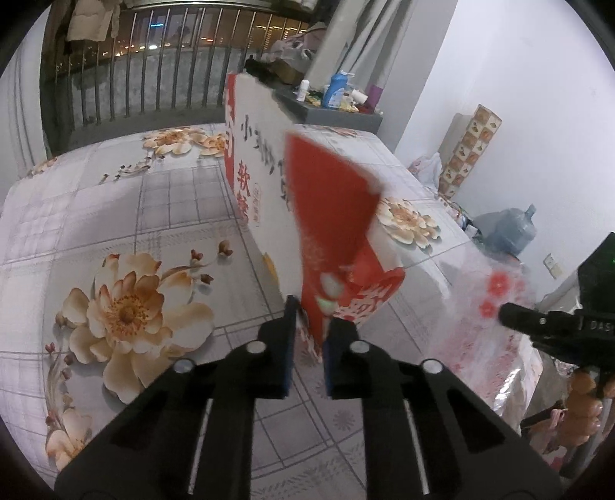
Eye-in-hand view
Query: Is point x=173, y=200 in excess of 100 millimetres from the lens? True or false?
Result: true
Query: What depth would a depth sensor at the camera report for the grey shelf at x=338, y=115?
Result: about 976 millimetres
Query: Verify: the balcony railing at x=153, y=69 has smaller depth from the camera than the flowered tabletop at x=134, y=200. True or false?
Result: false
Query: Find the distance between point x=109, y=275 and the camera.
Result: about 137 millimetres
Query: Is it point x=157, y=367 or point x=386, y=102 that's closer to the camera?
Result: point x=157, y=367
